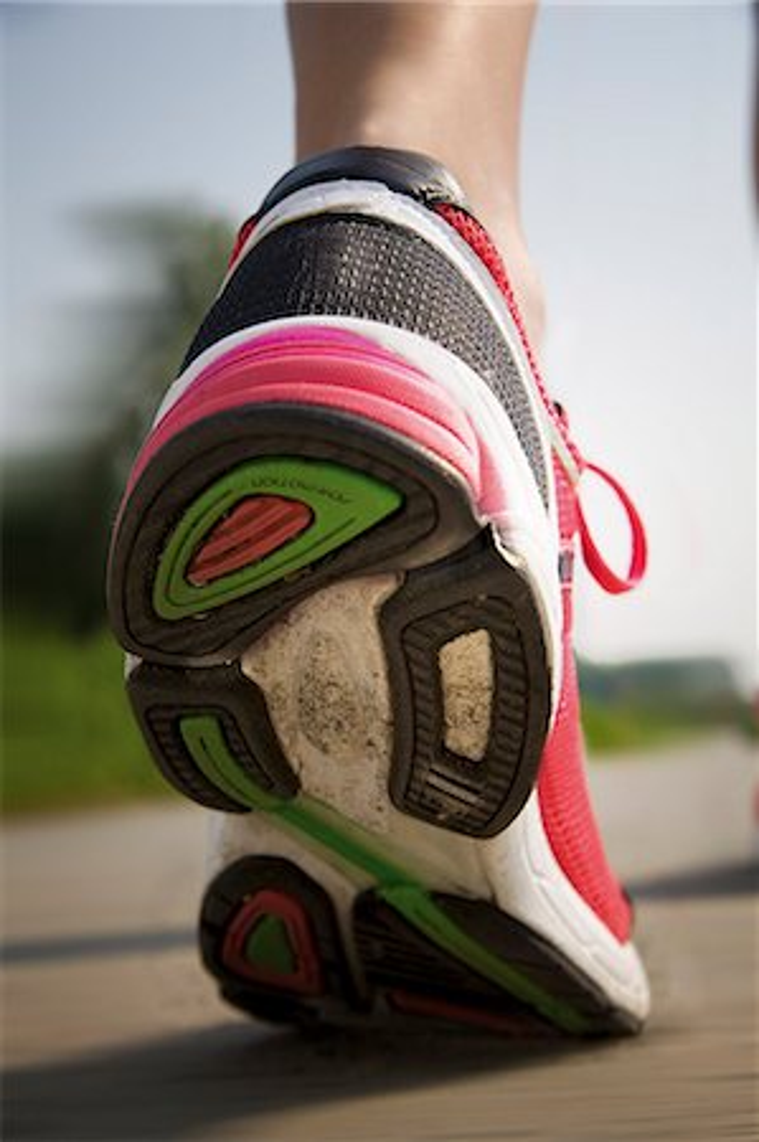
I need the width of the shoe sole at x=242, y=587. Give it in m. 0.080
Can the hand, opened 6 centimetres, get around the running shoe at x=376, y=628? no
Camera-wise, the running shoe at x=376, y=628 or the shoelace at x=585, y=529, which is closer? running shoe
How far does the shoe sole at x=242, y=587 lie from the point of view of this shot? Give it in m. 0.469
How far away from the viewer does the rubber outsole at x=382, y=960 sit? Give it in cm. 57.4
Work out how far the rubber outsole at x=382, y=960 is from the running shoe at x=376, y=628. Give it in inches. 5.1
